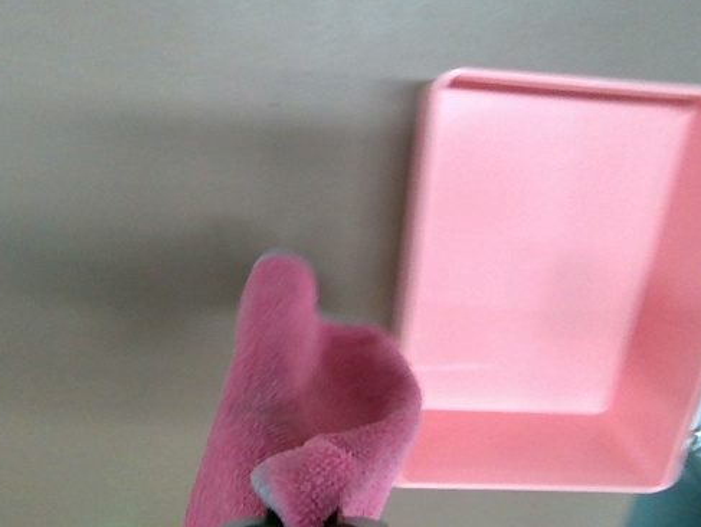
- So which is further, point (271, 491) or point (133, 136)?
= point (133, 136)
- depth from camera for point (422, 52)
Answer in cm. No need to be exact.
= 43
- Is the gap between the camera and the bin @ (554, 278) smaller than 85 cm?
= yes
- Depth reading at point (169, 5)? Answer in cm. No need to be exact.
= 41
